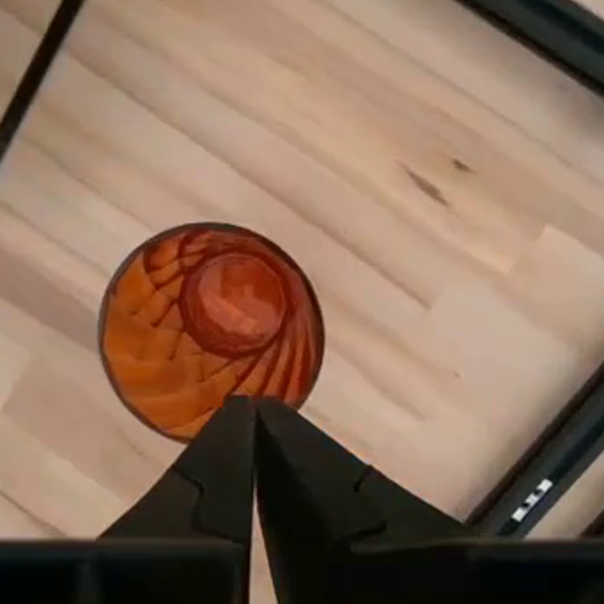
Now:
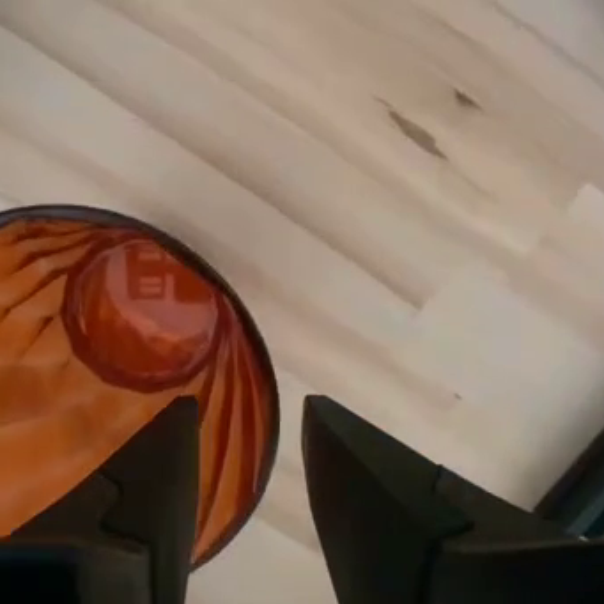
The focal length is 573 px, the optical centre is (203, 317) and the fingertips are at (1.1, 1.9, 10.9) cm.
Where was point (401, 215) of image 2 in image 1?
[415, 242]
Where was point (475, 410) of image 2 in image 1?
[471, 385]
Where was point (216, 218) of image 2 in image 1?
[285, 238]
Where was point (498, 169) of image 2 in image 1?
[485, 213]
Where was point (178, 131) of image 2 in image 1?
[260, 178]
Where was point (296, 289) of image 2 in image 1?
[341, 291]
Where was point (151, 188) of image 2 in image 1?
[240, 215]
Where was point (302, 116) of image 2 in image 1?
[346, 172]
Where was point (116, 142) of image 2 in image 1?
[218, 185]
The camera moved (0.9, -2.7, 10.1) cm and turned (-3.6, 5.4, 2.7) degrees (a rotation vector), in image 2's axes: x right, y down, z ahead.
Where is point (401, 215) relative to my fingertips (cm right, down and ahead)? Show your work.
Same point in image 1: (415, 242)
Lens distortion: small
Without the rotation = (415, 242) rotated by (3.6, -5.4, -2.7) degrees = (353, 199)
Parallax in x = 353 - 401 = -48 px
Pixels from centre = 353 - 203 = 150 px
Depth = (focal length * move right - pixels from centre * move ahead) / parallax = (573 * 0.9 - 150 * 10.1) / (-48) = (515.7 - 1515) / (-48) = -999.3 / (-48) = 20.8 cm
Right of the camera = (x - centre x) * depth / focal length = (401 - 203) * 20.8 / 573 = 7.2 cm
Down from the camera = (y - centre y) * depth / focal length = (215 - 317) * 20.8 / 573 = -3.7 cm
From the fingertips = (right, down, depth) - fingertips = (7.2, -3.7, 20.8) - (1.1, 1.9, 10.9) = (6.1, -5.6, 9.9) cm
Between the fingers? no
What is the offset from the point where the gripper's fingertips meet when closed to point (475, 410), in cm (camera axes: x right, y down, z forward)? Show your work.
Same point in image 1: (471, 385)
Lens distortion: small
Without the rotation = (471, 385) rotated by (3.6, -5.4, -2.7) degrees = (409, 336)
Parallax in y = 336 - 410 = -74 px
Pixels from centre = 336 - 317 = 19 px
Depth = (focal length * move down - pixels from centre * move ahead) / parallax = (573 * (-2.7) - 19 * 10.1) / (-74) = (-1547.1 - 191.9) / (-74) = -1739 / (-74) = 23.5 cm
Right of the camera = (x - centre x) * depth / focal length = (475 - 203) * 23.5 / 573 = 11.2 cm
Down from the camera = (y - centre y) * depth / focal length = (410 - 317) * 23.5 / 573 = 3.8 cm
From the fingertips = (right, down, depth) - fingertips = (11.2, 3.8, 23.5) - (1.1, 1.9, 10.9) = (10.1, 1.9, 12.6) cm
Between the fingers? no
